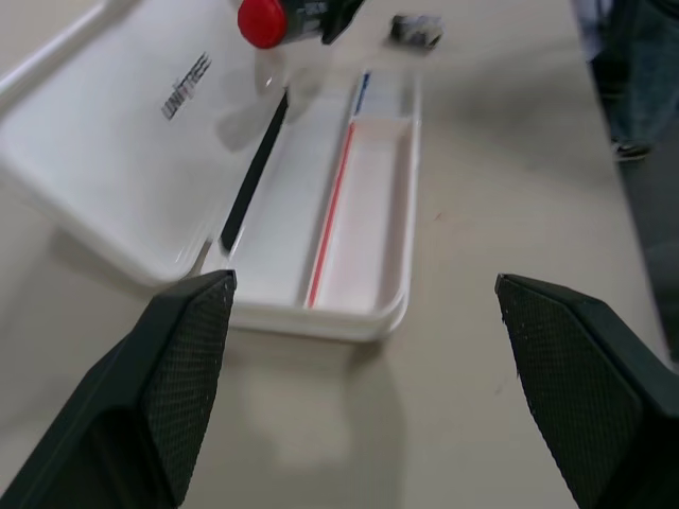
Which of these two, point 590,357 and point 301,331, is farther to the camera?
point 301,331

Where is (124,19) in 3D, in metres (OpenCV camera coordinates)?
(-0.090, -0.101, 0.177)

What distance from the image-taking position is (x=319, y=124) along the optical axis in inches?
11.15

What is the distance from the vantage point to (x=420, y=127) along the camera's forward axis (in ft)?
0.91

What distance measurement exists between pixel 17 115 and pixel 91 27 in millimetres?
52

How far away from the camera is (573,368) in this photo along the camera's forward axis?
0.233 ft

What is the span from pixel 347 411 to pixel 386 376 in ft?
0.07

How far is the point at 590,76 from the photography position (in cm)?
31.4

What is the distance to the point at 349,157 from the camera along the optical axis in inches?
10.33

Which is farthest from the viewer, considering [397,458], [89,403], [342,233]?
[342,233]

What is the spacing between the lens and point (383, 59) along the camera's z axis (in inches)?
13.29

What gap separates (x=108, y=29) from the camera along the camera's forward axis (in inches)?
6.69

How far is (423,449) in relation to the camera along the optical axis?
15.9cm

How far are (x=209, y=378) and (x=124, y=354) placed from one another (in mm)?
23

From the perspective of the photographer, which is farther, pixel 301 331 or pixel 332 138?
pixel 332 138

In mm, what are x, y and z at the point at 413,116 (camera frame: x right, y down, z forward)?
(50, -92, 272)

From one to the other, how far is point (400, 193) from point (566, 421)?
7.07 inches

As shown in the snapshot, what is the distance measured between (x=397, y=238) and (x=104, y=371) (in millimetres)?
172

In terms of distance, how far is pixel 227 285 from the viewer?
0.326ft

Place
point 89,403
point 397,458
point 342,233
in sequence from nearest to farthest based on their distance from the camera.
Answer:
1. point 89,403
2. point 397,458
3. point 342,233

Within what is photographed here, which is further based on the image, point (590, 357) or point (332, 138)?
point (332, 138)

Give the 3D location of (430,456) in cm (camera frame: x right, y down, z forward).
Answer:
(3.5, 7.5, 15.7)
